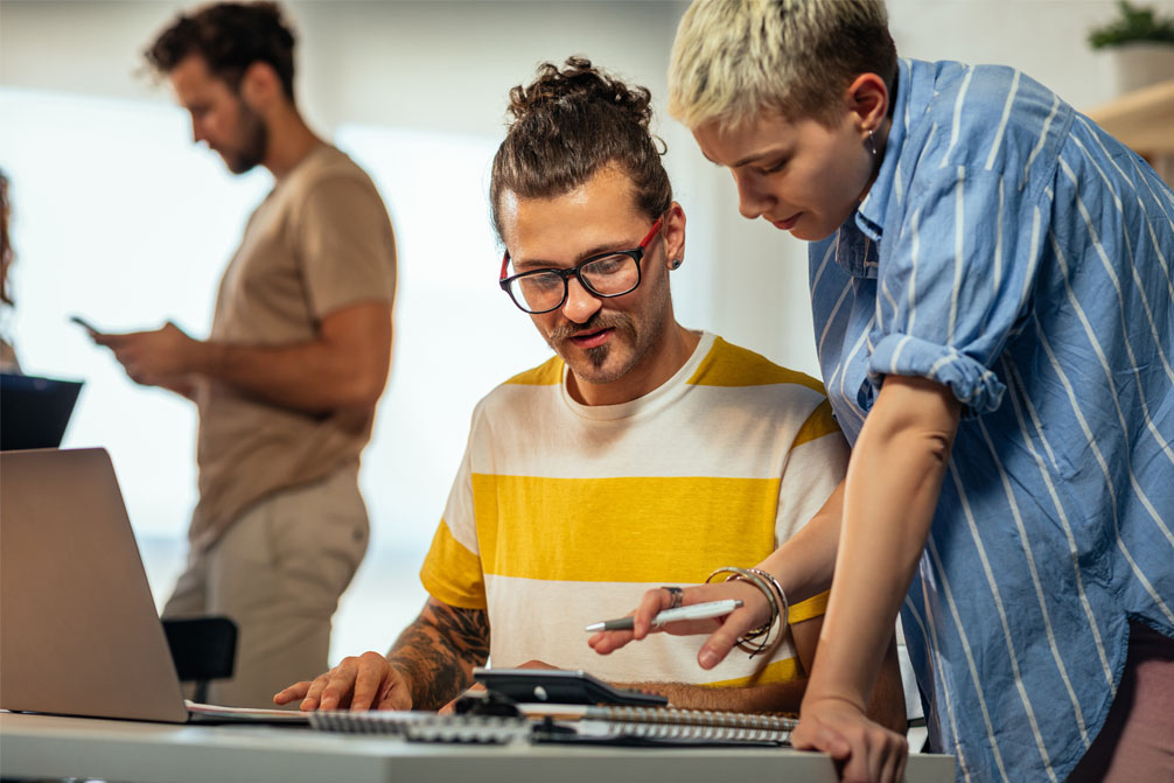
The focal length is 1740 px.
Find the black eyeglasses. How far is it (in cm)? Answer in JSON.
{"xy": [587, 272], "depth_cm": 166.7}
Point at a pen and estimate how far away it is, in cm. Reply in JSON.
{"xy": [672, 615], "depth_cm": 129.7}
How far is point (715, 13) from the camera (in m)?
1.349
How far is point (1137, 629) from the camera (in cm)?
138.6
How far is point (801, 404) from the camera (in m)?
1.722
